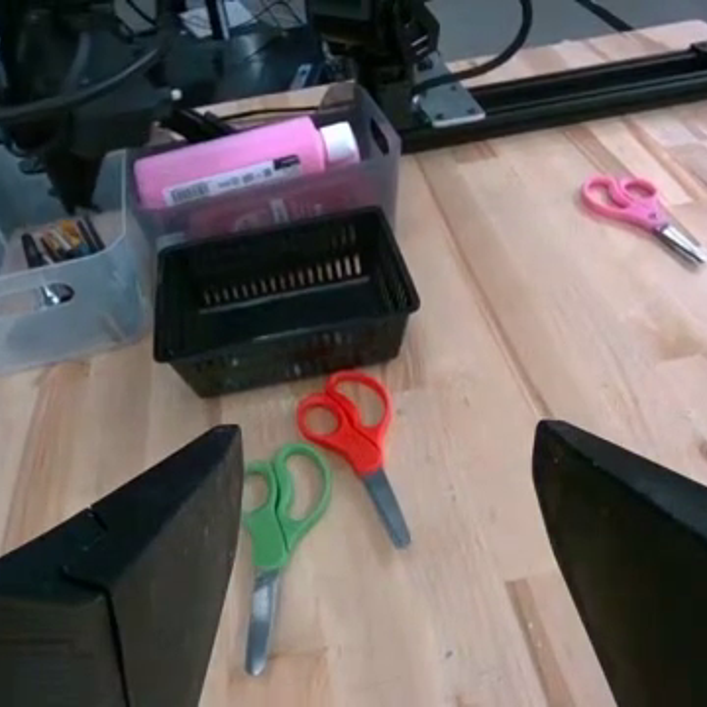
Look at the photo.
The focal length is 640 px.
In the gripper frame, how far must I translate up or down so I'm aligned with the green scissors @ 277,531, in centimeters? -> Down 14.8 cm
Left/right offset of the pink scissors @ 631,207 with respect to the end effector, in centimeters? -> Right 20.9 cm
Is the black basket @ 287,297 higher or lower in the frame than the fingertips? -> Higher
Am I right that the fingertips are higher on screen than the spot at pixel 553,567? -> Yes
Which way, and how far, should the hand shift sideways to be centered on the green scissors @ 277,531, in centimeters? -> Left 4.4 cm
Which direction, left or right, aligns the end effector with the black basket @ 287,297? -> Left
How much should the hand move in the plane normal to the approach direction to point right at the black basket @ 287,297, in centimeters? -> Left 5.1 cm / down 7.3 cm
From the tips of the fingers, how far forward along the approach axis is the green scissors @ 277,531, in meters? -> 0.178 m
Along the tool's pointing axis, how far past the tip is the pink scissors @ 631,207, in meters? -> 0.397 m
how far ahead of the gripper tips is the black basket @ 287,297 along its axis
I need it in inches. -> 13.8 in
